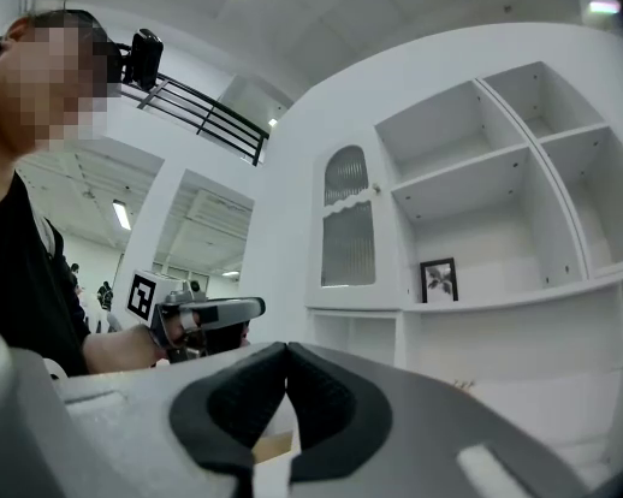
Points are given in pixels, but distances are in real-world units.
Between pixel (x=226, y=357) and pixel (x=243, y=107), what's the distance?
Approximately 4.64 m.
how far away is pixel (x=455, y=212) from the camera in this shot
I'd say 0.55 m.
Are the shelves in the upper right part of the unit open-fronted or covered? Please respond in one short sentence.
The shelves in the upper right part of the unit are open-fronted.
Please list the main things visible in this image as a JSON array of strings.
["person with head-mounted device", "hand-held gripper device with black-and-white square marker", "black gripper jaws", "white shelving unit", "cabinet door with ribbed glass panels", "small framed picture", "black railing", "ceiling lights"]
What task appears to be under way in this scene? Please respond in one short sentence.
A person appears to be operating hand-held grippers in front of a white unit, although the exact task is not clear.
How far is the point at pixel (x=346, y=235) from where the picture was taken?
Approximately 0.56 m.
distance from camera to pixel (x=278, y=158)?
1.83 m or so.
